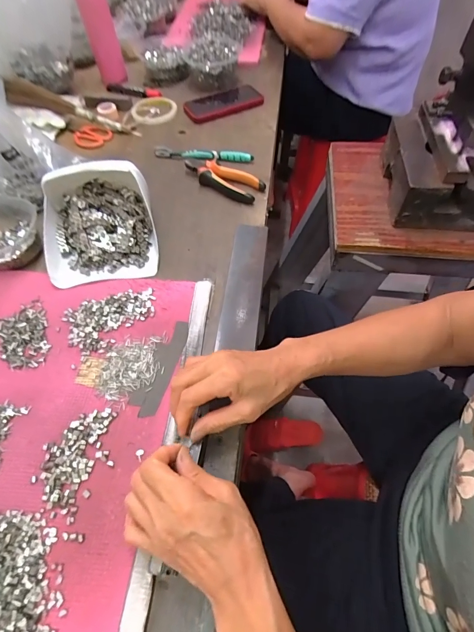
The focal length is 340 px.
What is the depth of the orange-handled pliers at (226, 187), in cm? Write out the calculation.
Opposite edges: (185, 161), (264, 192)
Actual span across the line of sight ~ 14.8 cm
Span in the image = sqrt((264 - 185)**2 + (192 - 161)**2) = 85 px
Distance = focal length * actual span / span in the image = 340 * 14.8 / 85 = 59.2 cm
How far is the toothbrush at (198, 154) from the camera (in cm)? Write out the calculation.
Opposite edges: (154, 151), (253, 158)
Actual span across the line of sight ~ 18.7 cm
Span in the image = sqrt((253 - 154)**2 + (158 - 151)**2) = 99 px
Distance = focal length * actual span / span in the image = 340 * 18.7 / 99 = 64.2 cm
